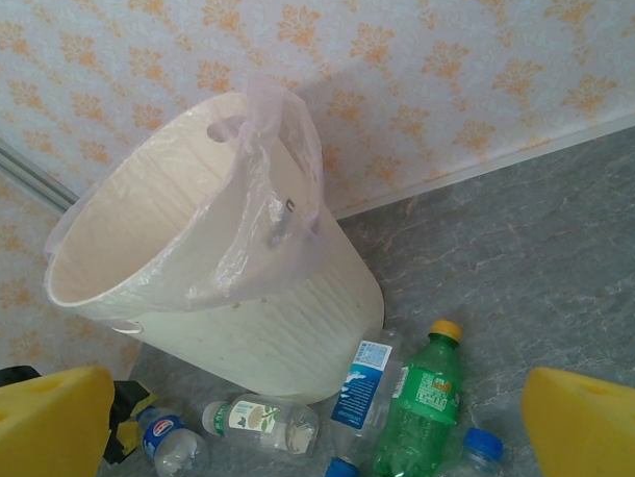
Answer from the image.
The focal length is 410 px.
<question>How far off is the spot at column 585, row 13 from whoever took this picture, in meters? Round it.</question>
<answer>0.44 meters</answer>
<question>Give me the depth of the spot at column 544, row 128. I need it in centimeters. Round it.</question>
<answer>56 centimeters</answer>
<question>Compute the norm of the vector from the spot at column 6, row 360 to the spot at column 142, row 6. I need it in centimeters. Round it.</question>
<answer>58 centimeters</answer>
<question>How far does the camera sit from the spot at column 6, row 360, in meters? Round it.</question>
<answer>0.65 meters</answer>
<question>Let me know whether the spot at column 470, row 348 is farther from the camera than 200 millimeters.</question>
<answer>Yes</answer>
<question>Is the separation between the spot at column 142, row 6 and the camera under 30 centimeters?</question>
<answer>No</answer>
